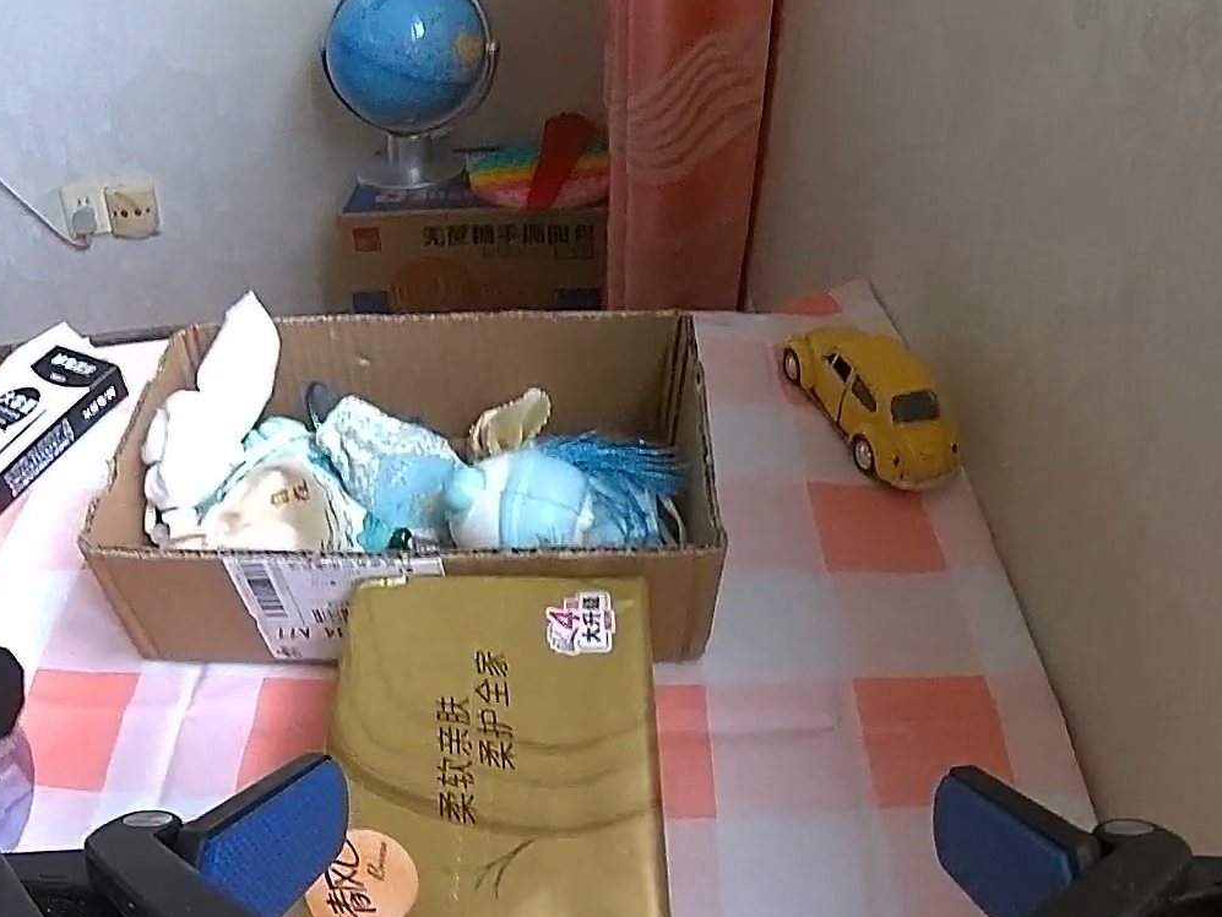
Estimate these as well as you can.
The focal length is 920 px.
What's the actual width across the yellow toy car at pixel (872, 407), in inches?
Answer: roughly 2.1 in
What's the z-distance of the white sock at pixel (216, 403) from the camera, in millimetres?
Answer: roughly 316 mm
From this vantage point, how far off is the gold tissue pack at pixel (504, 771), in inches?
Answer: roughly 9.3 in
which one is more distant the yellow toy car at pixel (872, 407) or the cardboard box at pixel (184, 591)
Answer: the yellow toy car
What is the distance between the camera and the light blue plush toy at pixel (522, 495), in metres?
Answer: roughly 0.328 m
